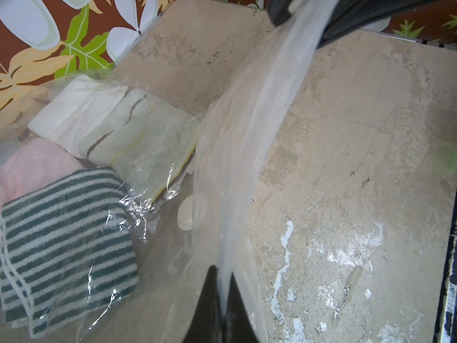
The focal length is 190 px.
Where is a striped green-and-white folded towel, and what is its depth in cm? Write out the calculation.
Location: (61, 238)
Edges: (31, 192), (86, 313)
Size in the image = √((86 − 31)² + (313 − 192)²) = 133 px
True size ≈ 17.8 cm
Distance = focal length × true size ÷ size in the image = 190 × 17.8 ÷ 133 = 25.4 cm
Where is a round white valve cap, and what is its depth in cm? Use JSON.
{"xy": [184, 213], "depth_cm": 31.6}
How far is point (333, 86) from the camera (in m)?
0.376
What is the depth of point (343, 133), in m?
0.335
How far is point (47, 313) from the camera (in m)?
0.259
